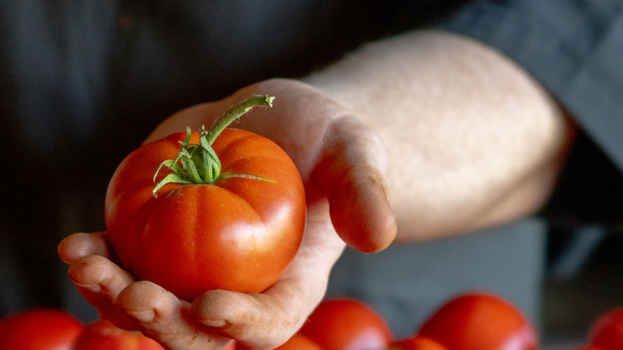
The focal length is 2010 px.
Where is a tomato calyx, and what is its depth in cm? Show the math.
Pixel: (204, 152)
Edges: (153, 195), (272, 95)
Apparent span = √((272 - 153)² + (195 - 95)²) = 155 px
Physical span ≈ 6.6 cm
Distance from the camera = focal length × physical span / apparent span = 2010 × 6.6 / 155 = 85.6 cm
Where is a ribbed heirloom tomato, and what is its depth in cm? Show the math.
Pixel: (207, 209)
Edges: (107, 227), (304, 192)
Apparent span = √((304 - 107)² + (227 - 192)²) = 200 px
Physical span ≈ 8.4 cm
Distance from the camera = focal length × physical span / apparent span = 2010 × 8.4 / 200 = 84.4 cm
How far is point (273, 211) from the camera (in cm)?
84.6
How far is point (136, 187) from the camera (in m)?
0.864
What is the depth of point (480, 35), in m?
1.170
